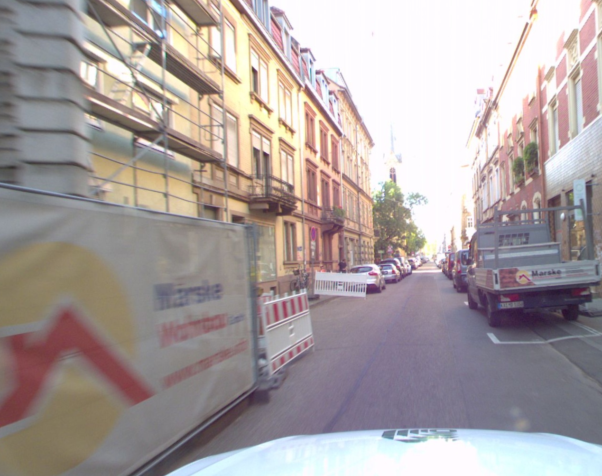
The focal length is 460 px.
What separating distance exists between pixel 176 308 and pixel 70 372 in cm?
111

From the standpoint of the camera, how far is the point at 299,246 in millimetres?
24875

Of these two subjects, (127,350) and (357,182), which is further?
(357,182)

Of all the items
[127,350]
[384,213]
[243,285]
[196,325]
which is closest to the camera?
[127,350]

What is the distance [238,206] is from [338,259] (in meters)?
17.4

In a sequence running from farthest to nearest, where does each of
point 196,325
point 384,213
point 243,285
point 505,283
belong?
point 384,213, point 505,283, point 243,285, point 196,325

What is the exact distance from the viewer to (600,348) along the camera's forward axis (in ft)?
19.7

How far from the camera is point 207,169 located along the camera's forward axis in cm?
1576

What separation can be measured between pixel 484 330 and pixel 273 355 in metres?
4.68

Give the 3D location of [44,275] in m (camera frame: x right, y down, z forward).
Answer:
(-1.30, 0.20, 2.85)

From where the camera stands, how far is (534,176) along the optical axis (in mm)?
20013

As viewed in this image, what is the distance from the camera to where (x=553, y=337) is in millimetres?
7365

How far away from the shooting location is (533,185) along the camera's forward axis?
66.5 ft

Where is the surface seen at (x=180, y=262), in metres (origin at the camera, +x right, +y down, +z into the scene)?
(-0.93, 0.21, 4.13)

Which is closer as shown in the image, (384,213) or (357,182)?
(357,182)

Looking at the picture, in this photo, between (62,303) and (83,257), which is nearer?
(62,303)

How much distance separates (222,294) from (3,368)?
2335mm

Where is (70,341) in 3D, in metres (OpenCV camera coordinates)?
(-1.25, 0.59, 2.99)

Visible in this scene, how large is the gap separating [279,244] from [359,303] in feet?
21.2

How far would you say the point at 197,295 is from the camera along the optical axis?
14.2 feet

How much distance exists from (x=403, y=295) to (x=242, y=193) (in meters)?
7.35

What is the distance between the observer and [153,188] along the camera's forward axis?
436 inches

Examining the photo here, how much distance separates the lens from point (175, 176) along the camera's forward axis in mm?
11917
